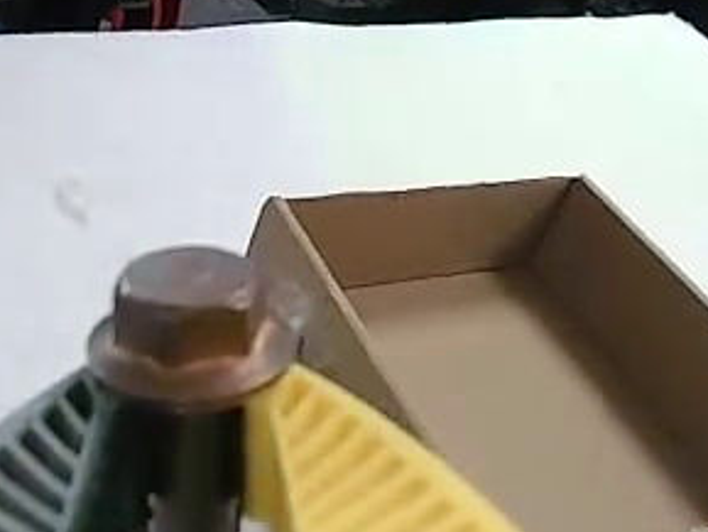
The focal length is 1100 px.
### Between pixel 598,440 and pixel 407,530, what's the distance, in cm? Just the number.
39.8

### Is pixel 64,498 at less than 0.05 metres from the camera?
No

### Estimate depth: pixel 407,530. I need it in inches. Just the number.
3.8

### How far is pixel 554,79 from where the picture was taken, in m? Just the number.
0.732

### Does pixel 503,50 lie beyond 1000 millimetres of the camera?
No

